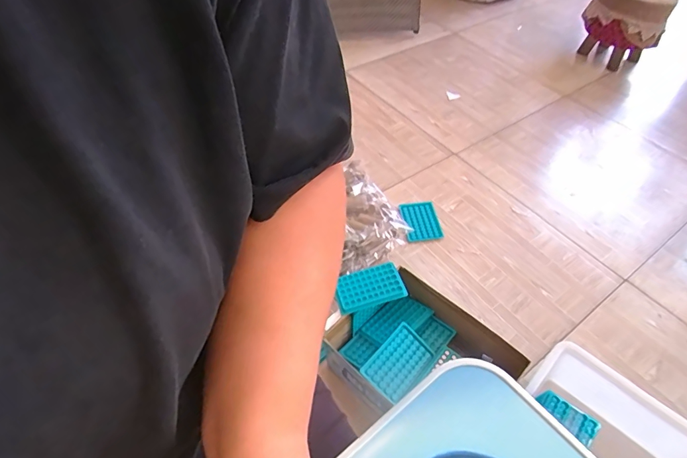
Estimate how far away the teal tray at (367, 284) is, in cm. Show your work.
Endpoints: (335, 298), (401, 277)
Real size ~ 13.7 cm
Apparent size = sqrt((401 - 335)**2 + (298 - 277)**2) = 69 px
Focal length ~ 410 px
Depth = focal length * real size / apparent size = 410 * 13.7 / 69 = 81.4 cm
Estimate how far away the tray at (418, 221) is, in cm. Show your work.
Endpoints: (414, 202), (426, 241)
Real size ~ 10.8 cm
Apparent size = sqrt((426 - 414)**2 + (241 - 202)**2) = 41 px
Depth = focal length * real size / apparent size = 410 * 10.8 / 41 = 108.0 cm
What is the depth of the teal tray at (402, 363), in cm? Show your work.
Endpoints: (374, 388), (422, 339)
Real size ~ 13.0 cm
Apparent size = sqrt((422 - 374)**2 + (388 - 339)**2) = 69 px
Depth = focal length * real size / apparent size = 410 * 13.0 / 69 = 77.2 cm
